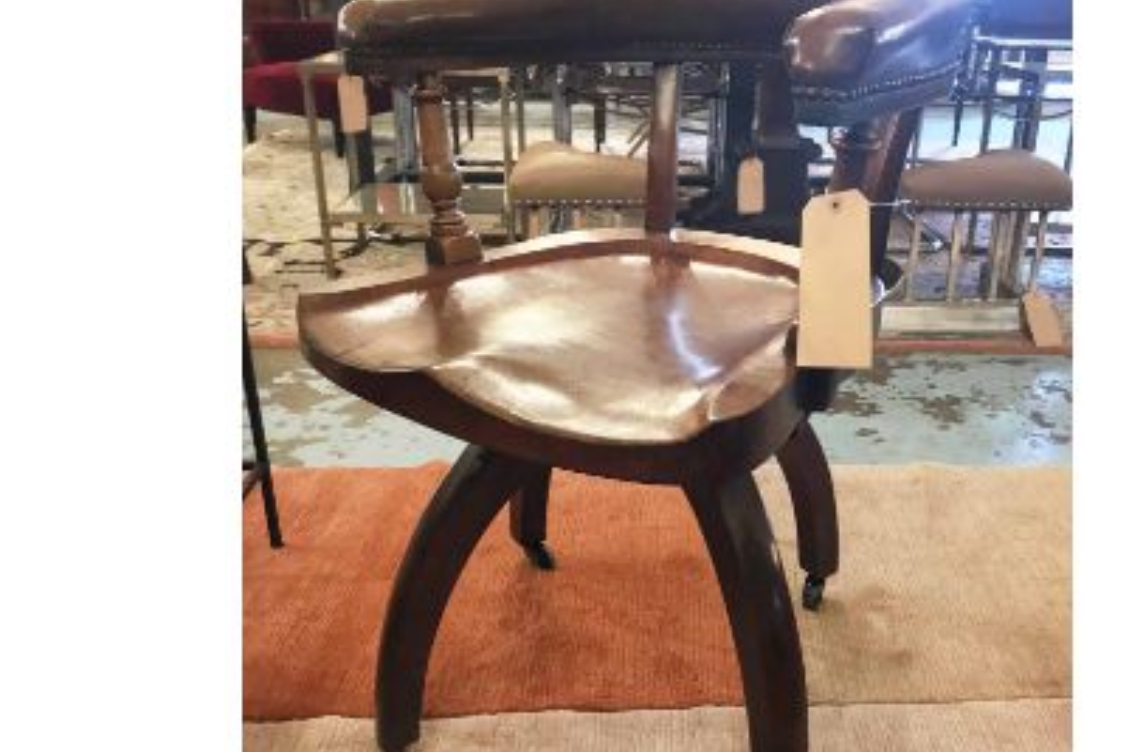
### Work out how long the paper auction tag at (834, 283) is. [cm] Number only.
12.1

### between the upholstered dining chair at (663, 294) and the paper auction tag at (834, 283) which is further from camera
upholstered dining chair

